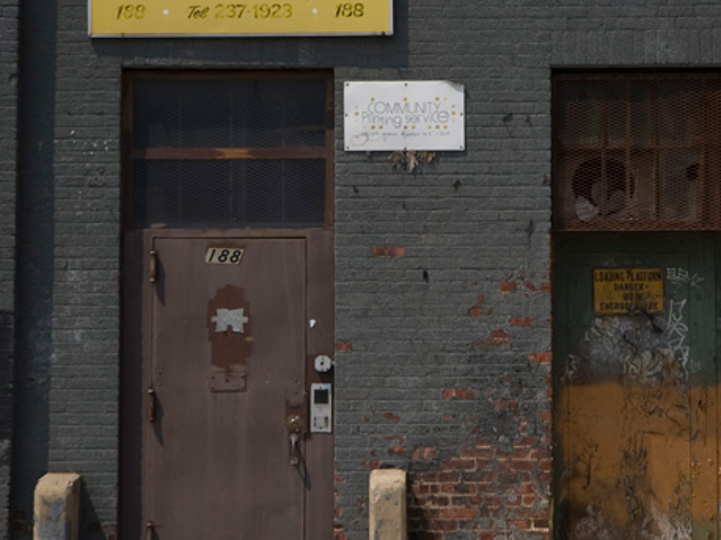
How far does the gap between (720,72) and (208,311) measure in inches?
140

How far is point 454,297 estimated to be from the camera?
298 inches

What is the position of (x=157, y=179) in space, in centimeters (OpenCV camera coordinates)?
(-128, -57, 789)

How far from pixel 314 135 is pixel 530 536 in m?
2.84

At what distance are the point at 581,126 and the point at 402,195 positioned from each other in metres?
1.22

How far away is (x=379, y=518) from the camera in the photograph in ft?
23.4

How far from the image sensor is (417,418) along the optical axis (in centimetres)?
754

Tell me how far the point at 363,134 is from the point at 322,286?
989mm

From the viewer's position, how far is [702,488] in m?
7.64

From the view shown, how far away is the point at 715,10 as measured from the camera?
7456 mm

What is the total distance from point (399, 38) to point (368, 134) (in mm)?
638

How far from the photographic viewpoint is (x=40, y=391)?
25.5ft

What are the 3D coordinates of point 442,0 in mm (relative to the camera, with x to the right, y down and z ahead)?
(510, -1686, 7613)

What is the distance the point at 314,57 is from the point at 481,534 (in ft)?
10.3

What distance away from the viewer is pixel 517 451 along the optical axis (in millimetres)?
7488

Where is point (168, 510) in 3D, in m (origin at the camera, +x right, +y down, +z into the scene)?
(-1.19, 1.50, 7.77)

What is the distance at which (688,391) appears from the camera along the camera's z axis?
7669 millimetres

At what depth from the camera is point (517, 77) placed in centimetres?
756
